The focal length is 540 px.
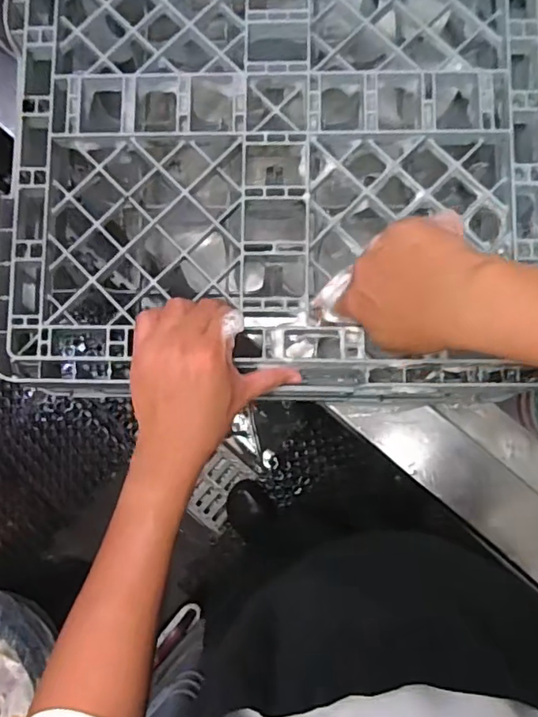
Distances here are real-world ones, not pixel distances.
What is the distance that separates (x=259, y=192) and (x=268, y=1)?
0.733 ft

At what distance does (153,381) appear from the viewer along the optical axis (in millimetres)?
427

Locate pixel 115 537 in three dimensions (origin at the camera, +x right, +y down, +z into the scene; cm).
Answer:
(-12.3, 14.4, 41.0)

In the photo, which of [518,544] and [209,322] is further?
[518,544]

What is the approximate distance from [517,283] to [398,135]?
0.24 m

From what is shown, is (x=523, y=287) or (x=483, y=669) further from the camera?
(x=523, y=287)

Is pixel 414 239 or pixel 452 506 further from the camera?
pixel 452 506

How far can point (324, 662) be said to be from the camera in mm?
297

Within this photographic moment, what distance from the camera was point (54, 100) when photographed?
50.4 centimetres

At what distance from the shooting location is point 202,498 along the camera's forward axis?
1444mm

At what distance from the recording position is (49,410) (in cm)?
143.4

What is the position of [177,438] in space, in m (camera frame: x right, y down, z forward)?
(-0.074, 0.066, 0.422)

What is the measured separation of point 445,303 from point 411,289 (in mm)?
29

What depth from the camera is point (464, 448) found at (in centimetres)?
59.5

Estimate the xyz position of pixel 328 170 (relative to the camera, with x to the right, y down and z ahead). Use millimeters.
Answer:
(50, -160, 507)

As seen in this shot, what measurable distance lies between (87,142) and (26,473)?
1166mm

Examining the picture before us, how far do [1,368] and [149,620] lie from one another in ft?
0.83

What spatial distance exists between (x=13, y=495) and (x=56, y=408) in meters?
0.28

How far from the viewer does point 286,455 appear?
1425mm

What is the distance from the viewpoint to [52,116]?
0.50 meters

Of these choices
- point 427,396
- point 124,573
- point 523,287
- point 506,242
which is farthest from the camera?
point 427,396

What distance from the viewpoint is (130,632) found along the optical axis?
0.37 meters

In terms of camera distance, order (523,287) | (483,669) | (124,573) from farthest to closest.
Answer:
(124,573) > (523,287) > (483,669)
